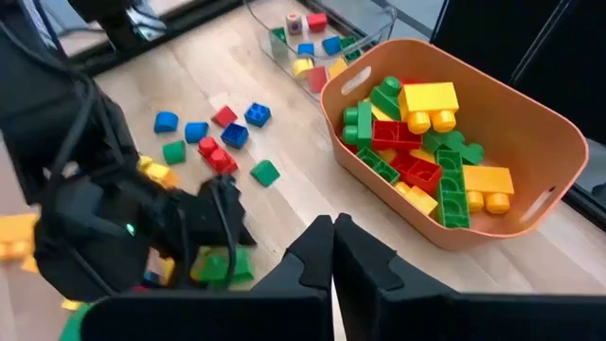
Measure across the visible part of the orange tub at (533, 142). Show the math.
Physical size: about 28.2 cm
Edges: (358, 60), (542, 217)
Apparent size = sqrt((542 - 358)^2 + (217 - 60)^2) = 242 px
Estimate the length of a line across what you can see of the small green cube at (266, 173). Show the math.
Physical size: about 3.4 cm
Edges: (257, 164), (273, 180)
Apparent size = sqrt((273 - 257)^2 + (180 - 164)^2) = 23 px
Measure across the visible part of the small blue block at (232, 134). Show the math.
Physical size: about 4.2 cm
Edges: (224, 130), (246, 141)
Apparent size = sqrt((246 - 224)^2 + (141 - 130)^2) = 25 px
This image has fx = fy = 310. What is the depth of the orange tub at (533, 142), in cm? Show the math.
Depth = focal length * physical size / apparent size = 310 * 28.2 / 242 = 36.1 cm
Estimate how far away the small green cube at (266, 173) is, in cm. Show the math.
Depth = focal length * physical size / apparent size = 310 * 3.4 / 23 = 45.8 cm
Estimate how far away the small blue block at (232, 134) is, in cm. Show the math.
Depth = focal length * physical size / apparent size = 310 * 4.2 / 25 = 52.1 cm
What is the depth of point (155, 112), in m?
0.556
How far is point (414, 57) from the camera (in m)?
0.437
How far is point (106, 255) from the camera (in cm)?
21.4
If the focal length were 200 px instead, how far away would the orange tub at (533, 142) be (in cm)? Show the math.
Depth = focal length * physical size / apparent size = 200 * 28.2 / 242 = 23.3 cm
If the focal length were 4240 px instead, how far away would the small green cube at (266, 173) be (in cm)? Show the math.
Depth = focal length * physical size / apparent size = 4240 * 3.4 / 23 = 626.8 cm
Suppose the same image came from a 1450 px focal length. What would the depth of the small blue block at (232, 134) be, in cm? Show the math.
Depth = focal length * physical size / apparent size = 1450 * 4.2 / 25 = 243.6 cm
